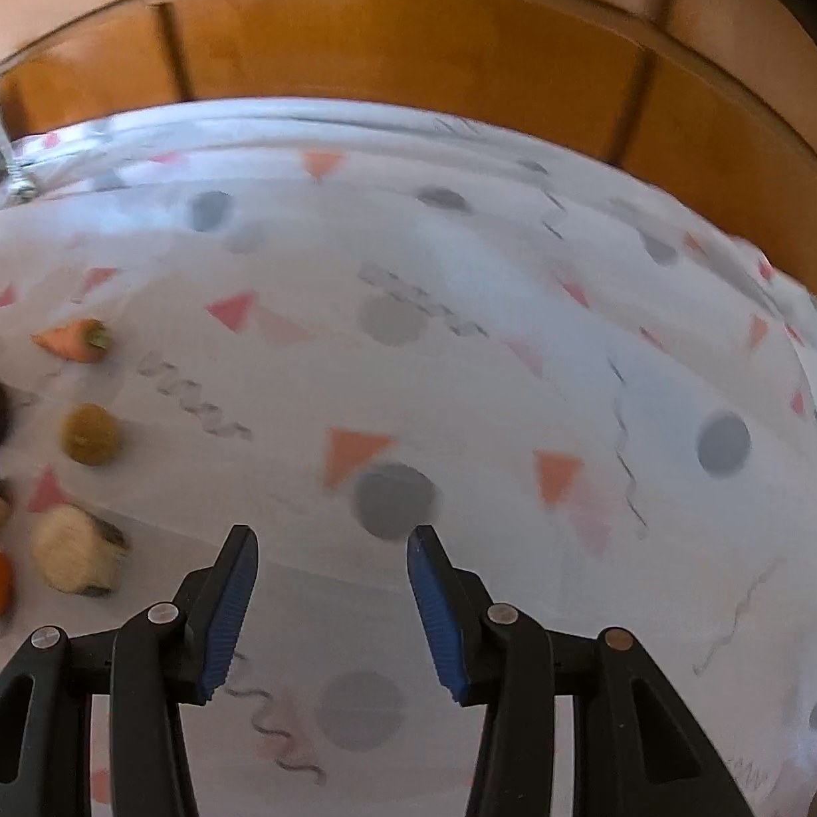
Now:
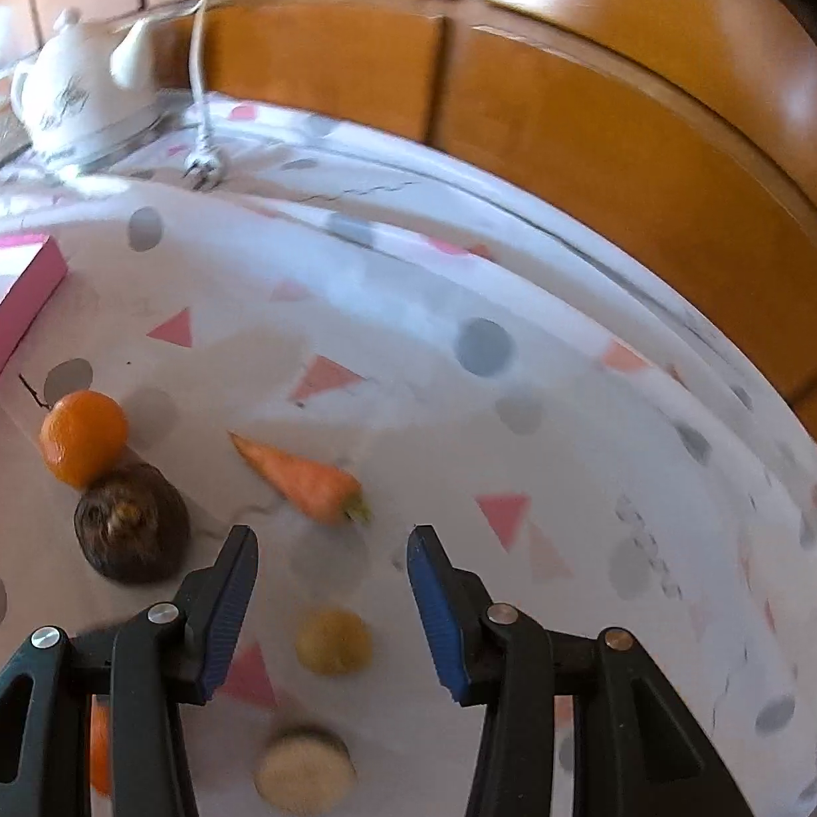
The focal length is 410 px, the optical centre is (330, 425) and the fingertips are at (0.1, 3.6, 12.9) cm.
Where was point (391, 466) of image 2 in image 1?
[139, 311]
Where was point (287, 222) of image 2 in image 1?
[68, 197]
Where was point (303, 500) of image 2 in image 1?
[71, 351]
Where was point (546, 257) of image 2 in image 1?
[269, 133]
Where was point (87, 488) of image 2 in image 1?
out of view
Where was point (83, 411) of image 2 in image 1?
out of view
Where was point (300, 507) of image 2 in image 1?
[73, 359]
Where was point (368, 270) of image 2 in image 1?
[120, 201]
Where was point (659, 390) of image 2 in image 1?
[375, 171]
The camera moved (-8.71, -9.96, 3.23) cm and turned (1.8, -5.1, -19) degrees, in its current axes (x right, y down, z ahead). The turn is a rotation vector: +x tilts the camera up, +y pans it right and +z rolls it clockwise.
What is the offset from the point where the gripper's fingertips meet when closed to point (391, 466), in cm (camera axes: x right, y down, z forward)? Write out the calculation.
Match in image 1: (139, 311)
Lens distortion: too large to triangulate
Depth by eye ≈ 17.5 cm
Right of the camera = (x − centre x) × depth / focal length = (391 − 330) × 17.5 / 410 = 2.6 cm
Down from the camera = (y − centre y) × depth / focal length = (466 − 425) × 17.5 / 410 = 1.8 cm
From the fingertips = (right, down, depth) − fingertips = (2.6, 1.8, 17.5) − (0.1, 3.6, 12.9) = (2.5, -1.8, 4.6) cm
Between the fingers? no
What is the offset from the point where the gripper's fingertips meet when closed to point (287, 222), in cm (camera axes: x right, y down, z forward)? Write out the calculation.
Match in image 1: (68, 197)
Lens distortion: too large to triangulate
Depth by eye ≈ 21.3 cm
Right of the camera ≈ -2.5 cm
Down from the camera ≈ -11.6 cm
From the fingertips = (right, down, depth) − fingertips = (-2.5, -11.6, 21.3) − (0.1, 3.6, 12.9) = (-2.6, -15.2, 8.4) cm
Between the fingers? no
